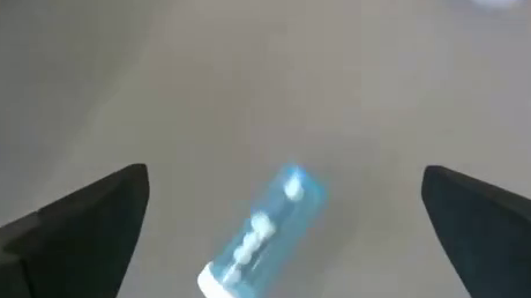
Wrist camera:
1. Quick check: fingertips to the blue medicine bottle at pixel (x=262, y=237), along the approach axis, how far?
34 mm
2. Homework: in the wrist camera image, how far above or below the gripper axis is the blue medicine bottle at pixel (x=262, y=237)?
down: 46 mm
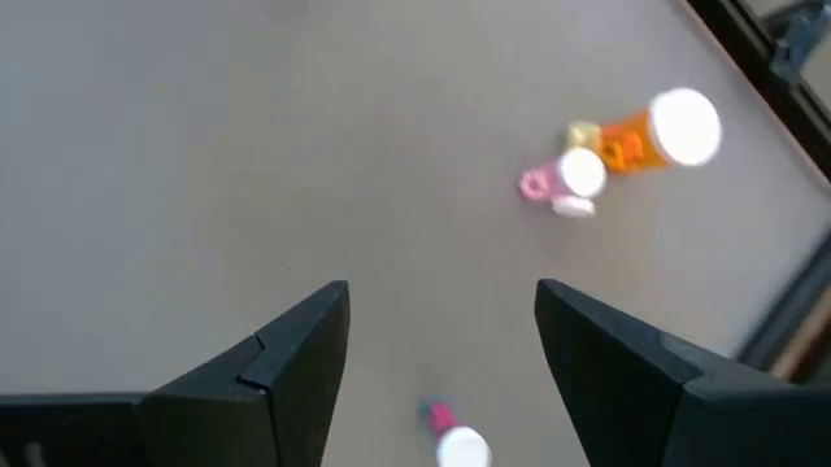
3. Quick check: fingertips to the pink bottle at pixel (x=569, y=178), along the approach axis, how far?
142 mm
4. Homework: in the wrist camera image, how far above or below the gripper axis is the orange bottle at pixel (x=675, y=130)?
up: 24 mm
